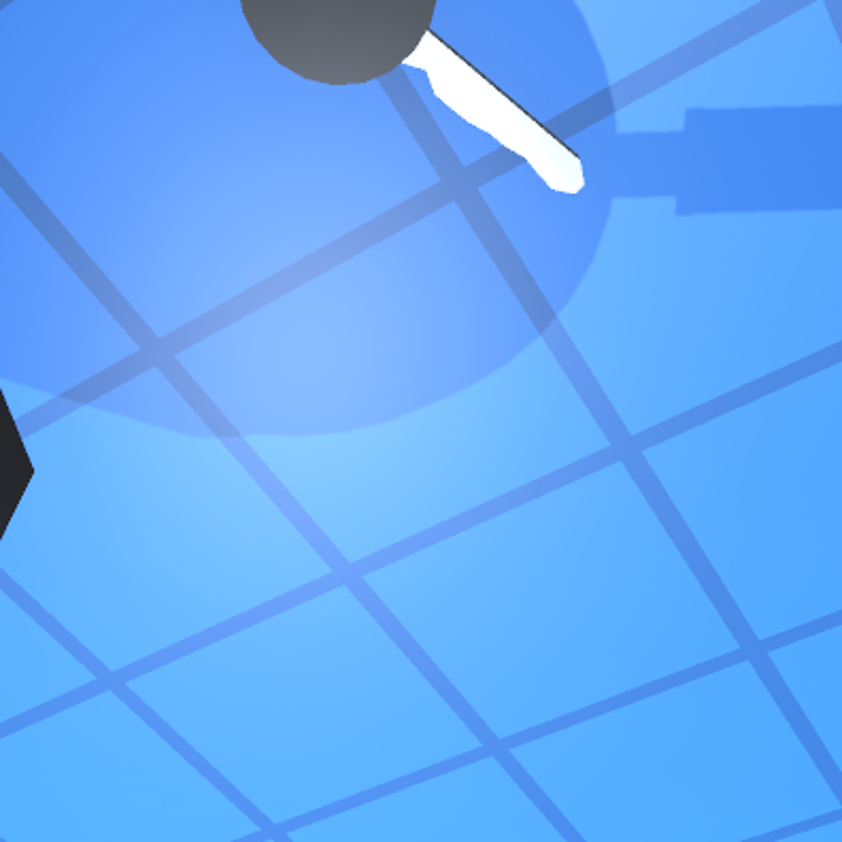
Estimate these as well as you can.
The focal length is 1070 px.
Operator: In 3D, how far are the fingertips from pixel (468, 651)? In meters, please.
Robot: 0.128 meters, roughly.
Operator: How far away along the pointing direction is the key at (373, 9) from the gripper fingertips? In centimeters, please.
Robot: It's 7.8 centimeters.
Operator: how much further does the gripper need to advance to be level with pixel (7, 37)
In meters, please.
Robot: Roughly 0.082 meters.
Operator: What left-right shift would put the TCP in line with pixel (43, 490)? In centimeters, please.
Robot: Approximately 6.5 centimeters to the left.
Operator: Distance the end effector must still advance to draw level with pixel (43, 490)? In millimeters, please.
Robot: Around 78 millimeters forward.
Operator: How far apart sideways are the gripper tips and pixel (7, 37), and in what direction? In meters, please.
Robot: About 0.056 meters to the left.
